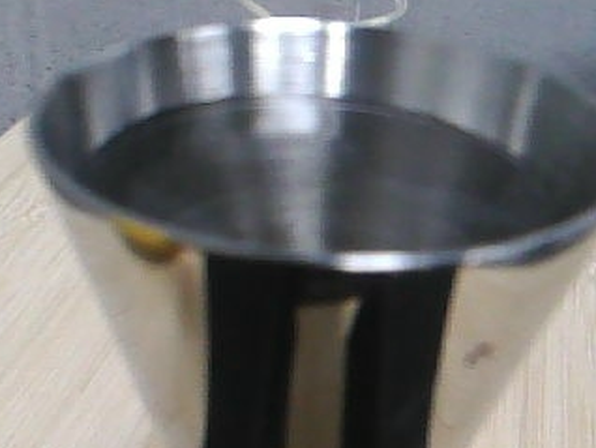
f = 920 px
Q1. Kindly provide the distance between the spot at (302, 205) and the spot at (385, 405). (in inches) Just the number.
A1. 1.6

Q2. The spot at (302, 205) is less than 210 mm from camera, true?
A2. yes

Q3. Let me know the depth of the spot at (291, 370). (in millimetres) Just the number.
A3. 62

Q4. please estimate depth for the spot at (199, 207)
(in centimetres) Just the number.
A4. 9.7

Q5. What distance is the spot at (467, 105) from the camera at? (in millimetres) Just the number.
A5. 100

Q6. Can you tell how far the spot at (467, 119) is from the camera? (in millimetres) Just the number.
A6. 101

